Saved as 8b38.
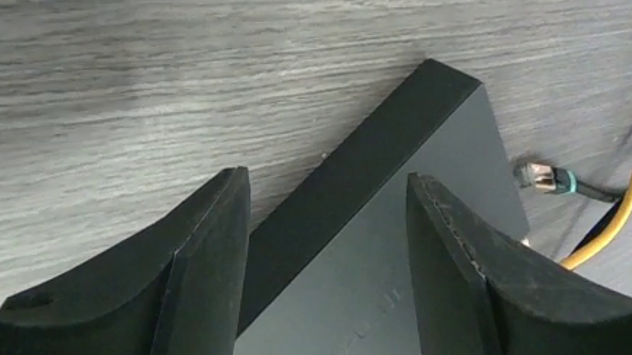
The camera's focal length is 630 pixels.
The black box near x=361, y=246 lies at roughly 0.20 m from the camera.
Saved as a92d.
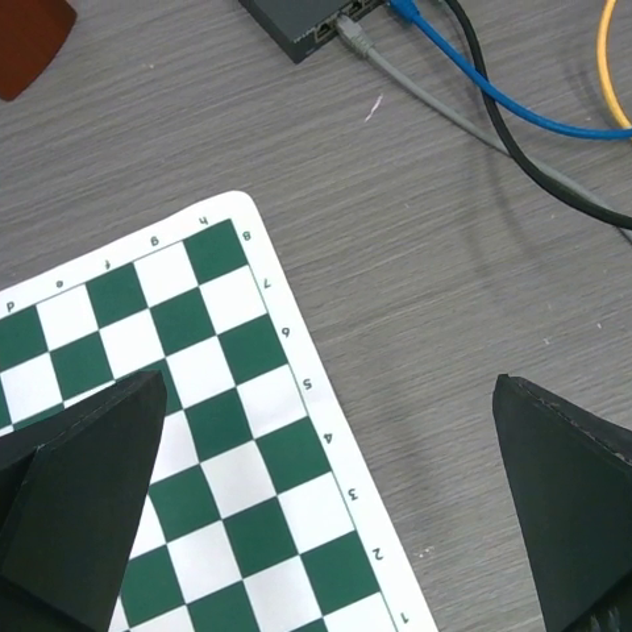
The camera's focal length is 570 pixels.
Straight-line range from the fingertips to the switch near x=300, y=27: 0.34 m.
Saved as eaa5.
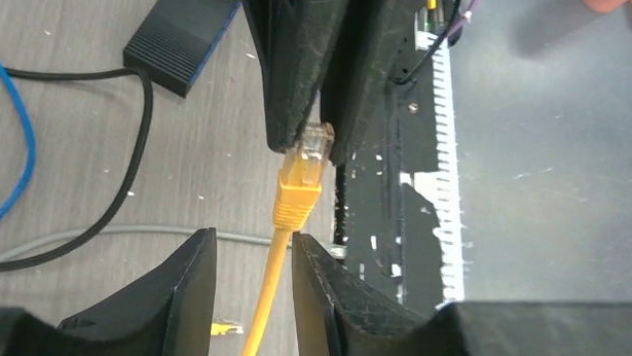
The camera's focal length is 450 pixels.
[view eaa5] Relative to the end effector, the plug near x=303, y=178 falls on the right.
